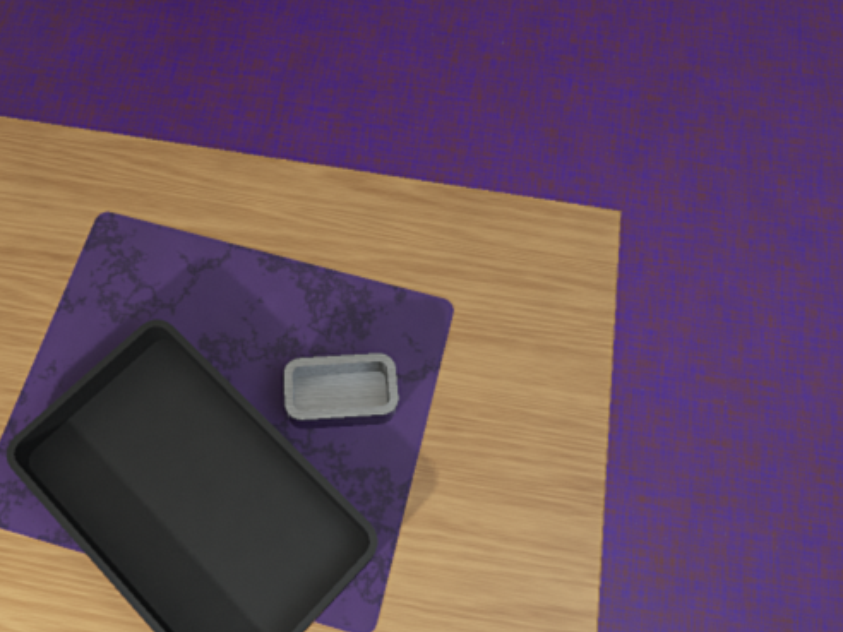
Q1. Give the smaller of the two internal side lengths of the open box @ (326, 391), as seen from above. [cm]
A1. 4

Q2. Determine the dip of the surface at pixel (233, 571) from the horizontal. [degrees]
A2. 0

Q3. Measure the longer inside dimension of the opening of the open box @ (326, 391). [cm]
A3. 8

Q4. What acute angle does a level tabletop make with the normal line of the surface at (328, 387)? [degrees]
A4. 90

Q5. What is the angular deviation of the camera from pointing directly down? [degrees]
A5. 21

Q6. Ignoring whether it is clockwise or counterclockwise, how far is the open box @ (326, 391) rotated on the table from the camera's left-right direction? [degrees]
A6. 6

